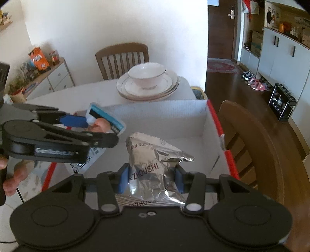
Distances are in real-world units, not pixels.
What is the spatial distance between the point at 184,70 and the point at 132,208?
127.8 cm

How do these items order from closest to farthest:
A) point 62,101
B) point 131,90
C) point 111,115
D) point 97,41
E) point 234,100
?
point 111,115 → point 131,90 → point 62,101 → point 97,41 → point 234,100

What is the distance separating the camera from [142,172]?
0.408ft

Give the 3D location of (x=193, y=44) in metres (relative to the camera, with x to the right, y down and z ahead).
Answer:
(0.335, -0.704, 0.974)

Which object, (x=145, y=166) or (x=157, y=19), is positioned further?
(x=157, y=19)

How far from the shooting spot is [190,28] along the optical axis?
86.7 cm

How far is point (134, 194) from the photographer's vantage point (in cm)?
12.1

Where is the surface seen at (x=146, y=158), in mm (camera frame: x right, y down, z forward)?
(-5, 24, 130)

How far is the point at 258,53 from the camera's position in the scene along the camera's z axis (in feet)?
5.090

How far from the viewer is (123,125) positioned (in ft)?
0.620

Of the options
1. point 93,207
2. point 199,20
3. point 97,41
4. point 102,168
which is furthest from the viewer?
point 97,41

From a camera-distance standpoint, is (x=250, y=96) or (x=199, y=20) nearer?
(x=199, y=20)

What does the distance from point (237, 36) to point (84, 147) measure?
10.041 ft

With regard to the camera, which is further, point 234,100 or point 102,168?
point 234,100

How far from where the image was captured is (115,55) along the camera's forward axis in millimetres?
1038

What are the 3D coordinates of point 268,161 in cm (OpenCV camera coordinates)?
(25.2, 6.4, 23.3)

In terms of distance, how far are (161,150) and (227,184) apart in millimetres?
70

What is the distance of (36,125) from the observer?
0.358 ft

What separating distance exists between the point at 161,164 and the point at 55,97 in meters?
0.683

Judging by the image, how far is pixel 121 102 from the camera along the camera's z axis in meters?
0.458

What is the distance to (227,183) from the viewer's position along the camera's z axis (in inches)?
2.94

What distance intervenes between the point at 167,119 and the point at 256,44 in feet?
8.169

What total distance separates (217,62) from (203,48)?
5.481 feet
